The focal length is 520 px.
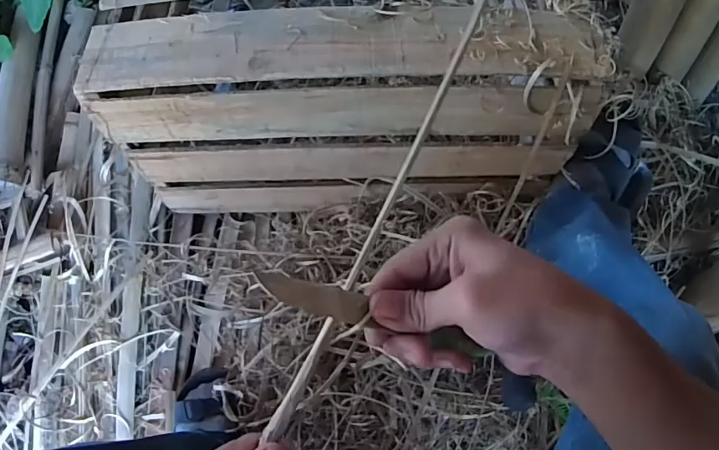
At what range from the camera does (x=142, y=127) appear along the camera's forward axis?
567 millimetres

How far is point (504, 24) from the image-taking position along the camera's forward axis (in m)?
0.509

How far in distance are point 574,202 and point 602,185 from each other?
0.086 m

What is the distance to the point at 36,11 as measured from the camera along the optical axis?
0.789m

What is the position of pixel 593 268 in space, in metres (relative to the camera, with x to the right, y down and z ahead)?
(0.251, 0.048, 0.508)

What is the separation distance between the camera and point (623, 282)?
44.6 centimetres

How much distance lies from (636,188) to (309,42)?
531mm

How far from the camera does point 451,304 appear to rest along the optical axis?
9.66 inches

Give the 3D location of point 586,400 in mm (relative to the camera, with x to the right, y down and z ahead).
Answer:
(133, 101, 265)

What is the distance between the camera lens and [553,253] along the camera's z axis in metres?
0.594

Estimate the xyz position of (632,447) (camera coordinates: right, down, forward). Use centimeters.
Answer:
(17.2, 13.7, 26.3)

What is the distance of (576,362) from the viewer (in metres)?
0.253

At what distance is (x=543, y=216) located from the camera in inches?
27.41

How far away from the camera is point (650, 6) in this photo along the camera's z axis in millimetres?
699
